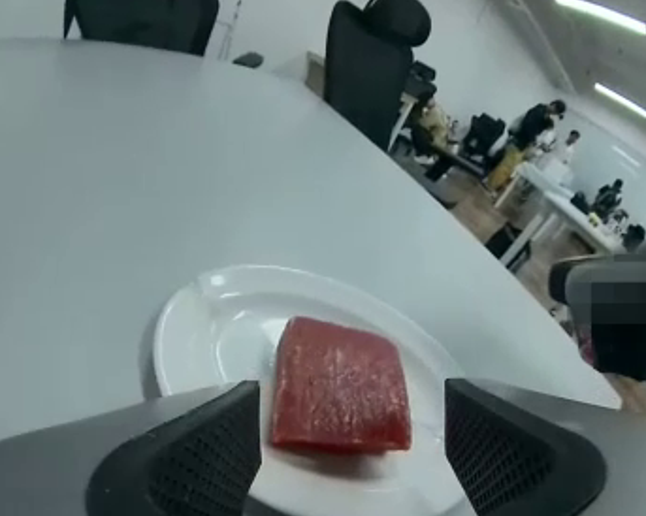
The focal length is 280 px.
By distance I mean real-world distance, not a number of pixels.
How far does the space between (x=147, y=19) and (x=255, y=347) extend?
3.001 ft

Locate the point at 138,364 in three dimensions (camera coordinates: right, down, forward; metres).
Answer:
(-0.086, 0.049, 0.119)

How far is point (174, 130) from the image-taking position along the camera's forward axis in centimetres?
29.2

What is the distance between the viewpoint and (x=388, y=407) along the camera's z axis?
4.76 inches

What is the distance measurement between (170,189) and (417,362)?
223 mm

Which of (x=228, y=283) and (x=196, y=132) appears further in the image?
(x=196, y=132)

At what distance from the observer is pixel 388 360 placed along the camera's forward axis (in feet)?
0.47

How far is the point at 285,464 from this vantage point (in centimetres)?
10.1

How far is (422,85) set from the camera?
2870 mm

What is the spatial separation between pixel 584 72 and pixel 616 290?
581.0cm

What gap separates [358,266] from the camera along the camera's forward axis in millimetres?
231

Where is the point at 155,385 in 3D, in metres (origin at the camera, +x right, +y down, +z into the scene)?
(-0.076, 0.057, 0.115)

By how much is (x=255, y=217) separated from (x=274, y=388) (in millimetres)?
144

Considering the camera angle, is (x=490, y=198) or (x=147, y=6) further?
(x=490, y=198)

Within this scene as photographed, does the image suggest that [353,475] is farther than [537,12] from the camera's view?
No

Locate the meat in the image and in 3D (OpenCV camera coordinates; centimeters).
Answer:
(339, 383), at (0.7, 5.7, 12.4)

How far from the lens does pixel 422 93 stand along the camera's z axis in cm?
290.7

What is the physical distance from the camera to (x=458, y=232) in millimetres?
364
